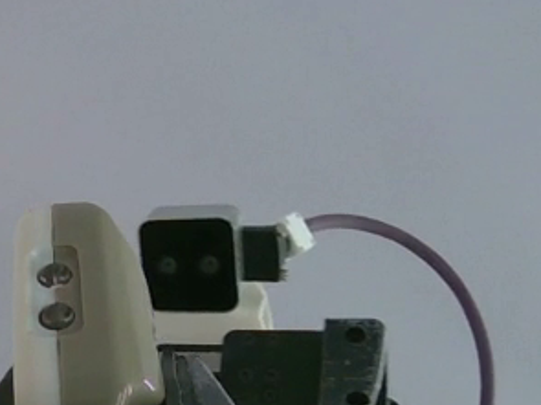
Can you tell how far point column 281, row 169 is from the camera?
0.891 meters
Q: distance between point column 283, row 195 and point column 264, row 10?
0.202 meters
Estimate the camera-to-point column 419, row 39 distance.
0.926 meters
